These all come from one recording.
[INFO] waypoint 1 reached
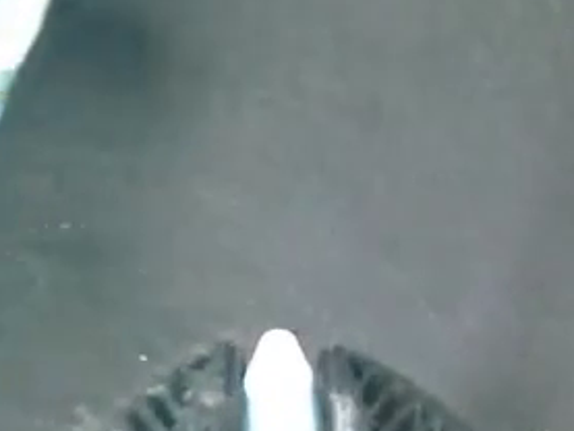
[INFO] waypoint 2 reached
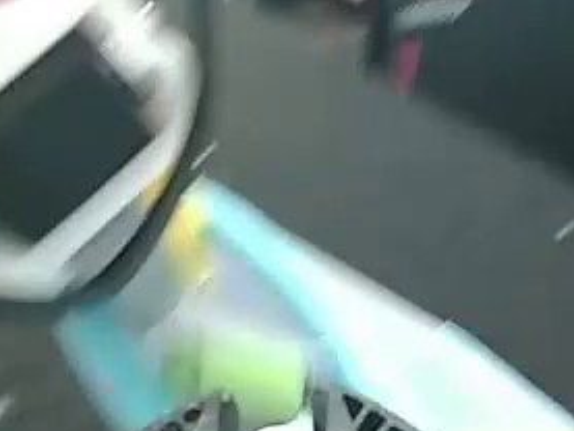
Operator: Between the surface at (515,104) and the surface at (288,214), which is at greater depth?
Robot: The surface at (515,104) is further.
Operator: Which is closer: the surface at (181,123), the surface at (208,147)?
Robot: The surface at (181,123), it seems.
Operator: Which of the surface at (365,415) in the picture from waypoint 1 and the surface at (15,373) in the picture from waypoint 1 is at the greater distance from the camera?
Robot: The surface at (15,373) in the picture from waypoint 1, by depth.
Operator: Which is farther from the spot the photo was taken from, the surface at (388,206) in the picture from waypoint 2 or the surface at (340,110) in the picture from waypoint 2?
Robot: the surface at (340,110) in the picture from waypoint 2
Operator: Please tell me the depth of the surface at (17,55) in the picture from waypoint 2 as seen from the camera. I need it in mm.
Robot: It's about 140 millimetres away.
